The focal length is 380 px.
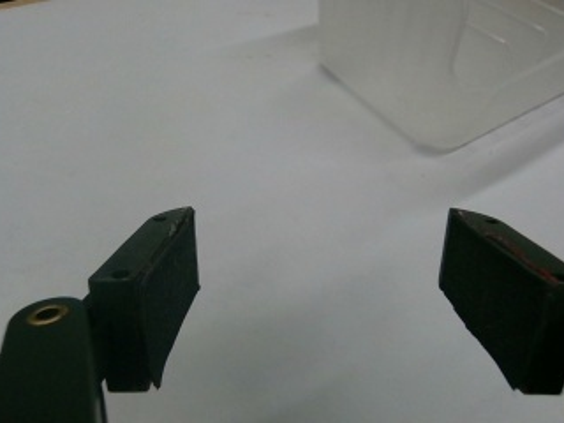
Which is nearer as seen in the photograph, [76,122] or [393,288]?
[393,288]

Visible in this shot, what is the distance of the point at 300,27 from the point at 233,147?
0.16 metres

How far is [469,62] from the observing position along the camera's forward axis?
0.20m

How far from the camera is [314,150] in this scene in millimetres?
232

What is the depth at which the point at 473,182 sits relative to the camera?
218mm

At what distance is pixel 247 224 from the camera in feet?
0.65

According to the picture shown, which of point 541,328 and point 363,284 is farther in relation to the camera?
point 363,284

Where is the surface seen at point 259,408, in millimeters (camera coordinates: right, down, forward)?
(-8, 74, 144)

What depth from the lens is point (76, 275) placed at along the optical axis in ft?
0.58

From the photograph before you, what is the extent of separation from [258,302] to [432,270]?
0.08 m

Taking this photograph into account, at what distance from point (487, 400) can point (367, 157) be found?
0.450 feet

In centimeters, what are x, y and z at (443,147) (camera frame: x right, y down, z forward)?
(9.6, -3.8, 22.7)

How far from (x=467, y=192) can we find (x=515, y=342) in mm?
153

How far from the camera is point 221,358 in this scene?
155mm

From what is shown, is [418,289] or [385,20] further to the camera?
[385,20]

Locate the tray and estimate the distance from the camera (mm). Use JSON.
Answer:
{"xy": [455, 80], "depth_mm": 184}

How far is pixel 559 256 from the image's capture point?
0.19 metres

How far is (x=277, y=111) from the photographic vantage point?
255mm
